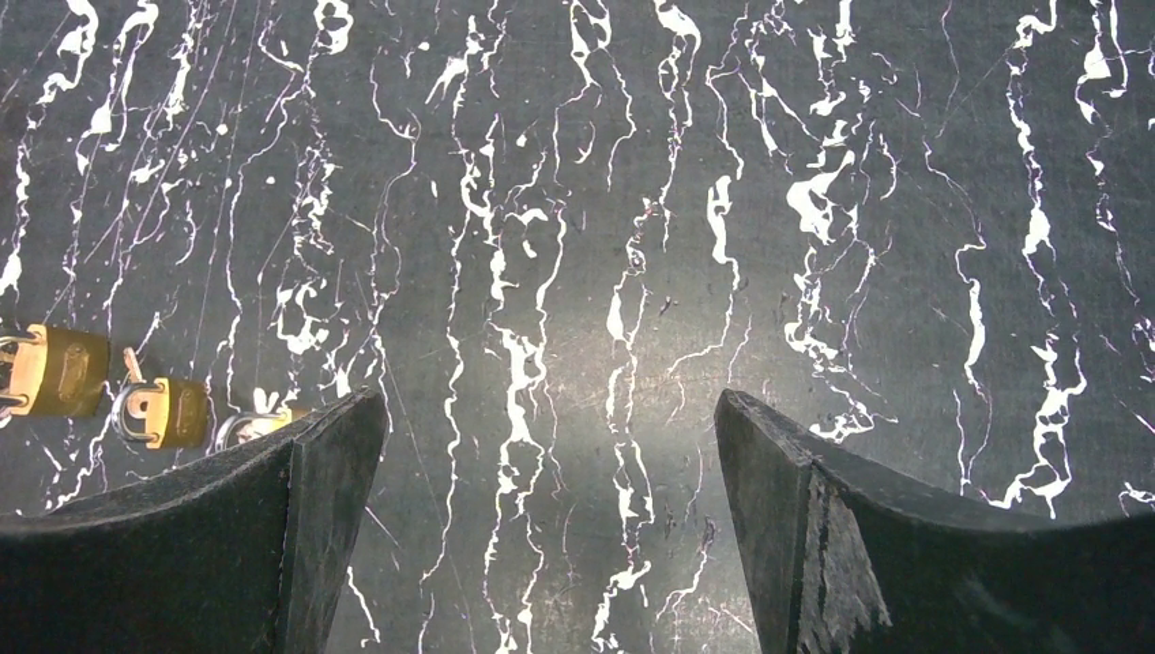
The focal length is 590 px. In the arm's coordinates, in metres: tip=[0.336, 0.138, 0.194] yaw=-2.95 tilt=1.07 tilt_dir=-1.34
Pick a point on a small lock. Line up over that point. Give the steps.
Small lock: pixel (57, 361)
Going straight down, the gripper lands at: (587, 428)
Gap right in the image ≈ -0.281 m
Gap up in the image ≈ 0.037 m
Image right, in the arm's axes = (cos(yaw), sin(yaw)) = (cos(-2.95), sin(-2.95)) = (-0.982, -0.190)
Image up, in the arm's axes = (-sin(yaw), cos(yaw)) = (0.190, -0.982)
Move = gap right * image right + gap up * image up = -0.281 * (-0.982, -0.190) + 0.037 * (0.190, -0.982) = (0.283, 0.017) m
Target = tip + move = (0.336, 0.138) + (0.283, 0.017) = (0.619, 0.155) m
Length of the move = sqrt(0.283^2 + 0.017^2) = 0.284 m
Already lined up (within 0.02 m)? 0.284 >= 0.02, so no
